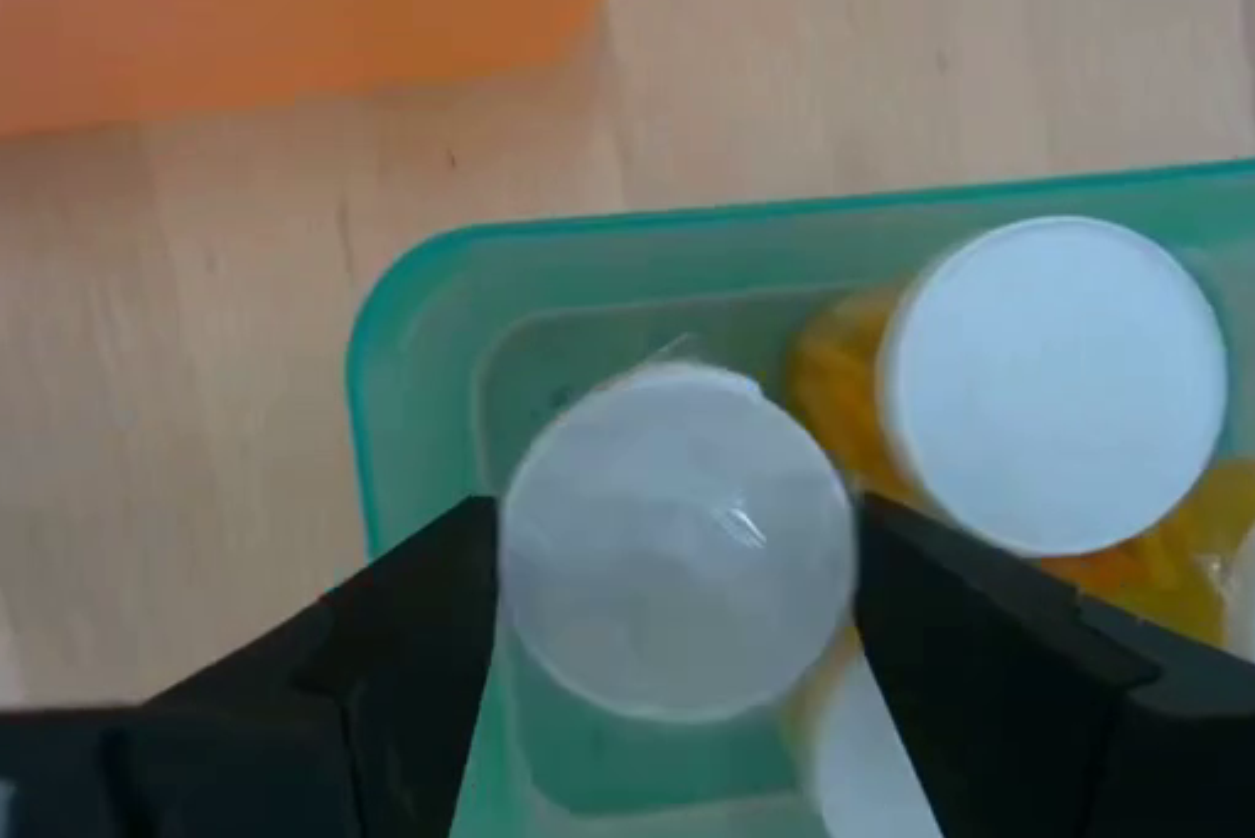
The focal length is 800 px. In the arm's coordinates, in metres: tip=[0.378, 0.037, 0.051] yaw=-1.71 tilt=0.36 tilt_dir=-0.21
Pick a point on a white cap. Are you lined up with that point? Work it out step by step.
White cap: pixel (679, 541)
Where the gripper would land: (685, 537)
Gap right in the picture ≈ -0.002 m
Gap up in the picture ≈ 0.002 m
Picture right, in the arm's axes = (cos(yaw), sin(yaw)) = (cos(-1.71), sin(-1.71)) = (-0.139, -0.990)
Picture up, in the arm's axes = (-sin(yaw), cos(yaw)) = (0.990, -0.139)
Move = gap right × picture right + gap up × picture up = -0.002 × (-0.139, -0.990) + 0.002 × (0.990, -0.139) = (0.002, 0.002) m
New position = tip + move = (0.378, 0.037) + (0.002, 0.002) = (0.380, 0.039) m
Length of the move = √(0.002² + 0.002²) = 0.003 m
Lined up (within 0.02 m)? 0.003 < 0.02, so yes
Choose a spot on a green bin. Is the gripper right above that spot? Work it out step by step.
Green bin: pixel (413, 328)
Where the gripper would land: (685, 537)
Gap right in the picture ≈ -0.050 m
Gap up in the picture ≈ 0.034 m
Picture right, in the arm's axes = (cos(yaw), sin(yaw)) = (cos(-1.71), sin(-1.71)) = (-0.139, -0.990)
Picture up, in the arm's axes = (-sin(yaw), cos(yaw)) = (0.990, -0.139)
Move = gap right × picture right + gap up × picture up = -0.050 × (-0.139, -0.990) + 0.034 × (0.990, -0.139) = (0.041, 0.045) m
New position = tip + move = (0.378, 0.037) + (0.041, 0.045) = (0.419, 0.082) m
Length of the move = √(0.041² + 0.045²) = 0.061 m
Lined up (within 0.02 m)? 0.061 ≥ 0.02, so no
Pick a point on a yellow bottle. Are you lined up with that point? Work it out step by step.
Yellow bottle: pixel (1054, 389)
Where the gripper would land: (685, 537)
Gap right in the picture ≈ 0.049 m
Gap up in the picture ≈ 0.021 m
Picture right, in the arm's axes = (cos(yaw), sin(yaw)) = (cos(-1.71), sin(-1.71)) = (-0.139, -0.990)
Picture up, in the arm's axes = (-sin(yaw), cos(yaw)) = (0.990, -0.139)
Move = gap right × picture right + gap up × picture up = 0.049 × (-0.139, -0.990) + 0.021 × (0.990, -0.139) = (0.014, -0.051) m
New position = tip + move = (0.378, 0.037) + (0.014, -0.051) = (0.392, -0.014) m
Length of the move = √(0.014² + (-0.051)²) = 0.053 m
Lined up (within 0.02 m)? 0.053 ≥ 0.02, so no
